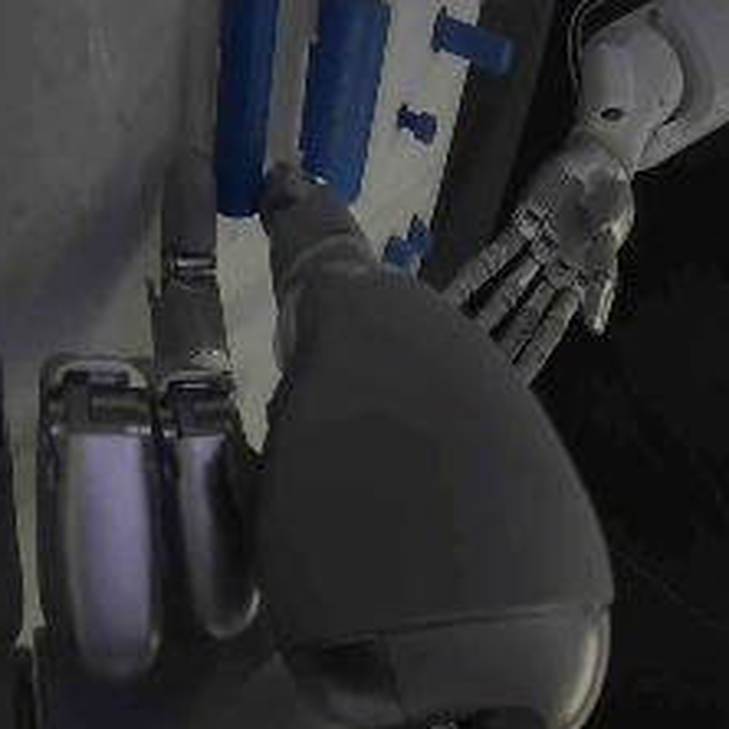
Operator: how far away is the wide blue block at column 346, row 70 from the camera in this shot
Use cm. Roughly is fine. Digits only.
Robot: 13
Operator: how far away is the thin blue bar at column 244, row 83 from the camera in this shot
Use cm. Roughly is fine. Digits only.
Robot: 11
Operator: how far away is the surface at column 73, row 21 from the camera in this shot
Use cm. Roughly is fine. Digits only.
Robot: 7
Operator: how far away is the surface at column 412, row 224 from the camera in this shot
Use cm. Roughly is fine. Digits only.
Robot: 32
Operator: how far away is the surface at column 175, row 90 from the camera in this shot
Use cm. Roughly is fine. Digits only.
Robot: 11
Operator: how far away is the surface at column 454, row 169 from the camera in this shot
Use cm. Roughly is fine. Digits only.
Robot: 39
